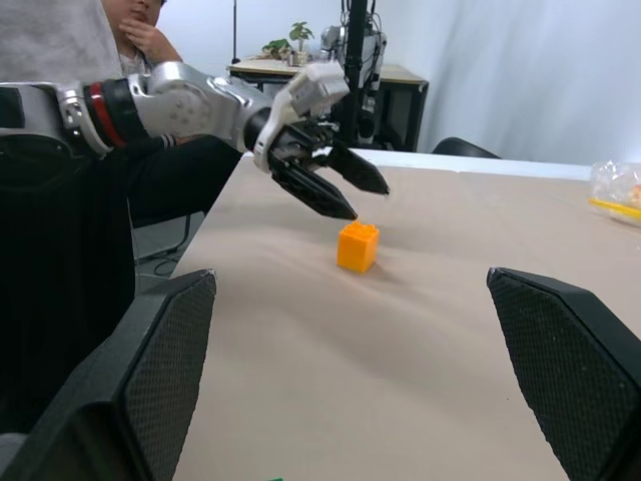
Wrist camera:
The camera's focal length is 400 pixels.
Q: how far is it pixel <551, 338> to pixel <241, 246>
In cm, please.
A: approximately 35.3 cm
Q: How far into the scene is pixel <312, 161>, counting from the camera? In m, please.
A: approximately 0.369 m
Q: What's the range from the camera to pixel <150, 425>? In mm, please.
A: approximately 63 mm
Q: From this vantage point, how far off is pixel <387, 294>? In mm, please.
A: approximately 351 mm
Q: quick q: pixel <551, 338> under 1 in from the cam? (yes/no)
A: no
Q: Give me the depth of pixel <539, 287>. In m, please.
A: approximately 0.082 m
